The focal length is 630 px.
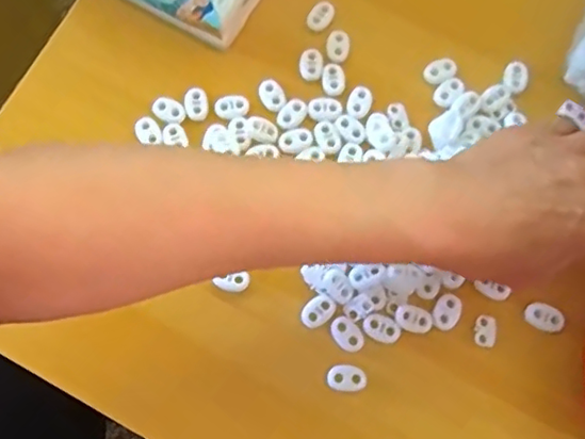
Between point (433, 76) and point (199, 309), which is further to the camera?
point (433, 76)

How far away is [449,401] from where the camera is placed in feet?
1.22

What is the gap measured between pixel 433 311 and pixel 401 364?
0.04 metres

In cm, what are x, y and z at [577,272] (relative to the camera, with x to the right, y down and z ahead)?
(17.0, 3.2, 38.9)

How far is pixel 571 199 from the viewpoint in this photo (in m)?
0.33

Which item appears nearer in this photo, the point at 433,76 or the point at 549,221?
the point at 549,221

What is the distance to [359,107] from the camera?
41.8 centimetres

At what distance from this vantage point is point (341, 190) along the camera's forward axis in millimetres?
299

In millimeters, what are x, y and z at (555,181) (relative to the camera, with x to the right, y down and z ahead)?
(135, -19, 334)

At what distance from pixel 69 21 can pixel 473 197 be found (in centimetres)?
29.3

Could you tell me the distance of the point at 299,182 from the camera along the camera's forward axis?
290mm

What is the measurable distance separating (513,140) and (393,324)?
0.12 metres

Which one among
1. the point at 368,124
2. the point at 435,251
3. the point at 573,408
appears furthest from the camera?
the point at 368,124

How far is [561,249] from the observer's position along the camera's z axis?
33.6 cm

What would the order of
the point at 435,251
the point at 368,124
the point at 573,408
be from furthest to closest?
the point at 368,124 → the point at 573,408 → the point at 435,251

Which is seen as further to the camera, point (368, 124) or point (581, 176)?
point (368, 124)

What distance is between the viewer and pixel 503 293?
1.284ft

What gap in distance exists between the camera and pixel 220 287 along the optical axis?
381 mm

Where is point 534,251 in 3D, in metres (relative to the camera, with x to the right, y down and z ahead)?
(0.123, 0.017, 0.328)

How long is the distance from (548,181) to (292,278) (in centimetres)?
15.3

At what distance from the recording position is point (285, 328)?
37.9 centimetres
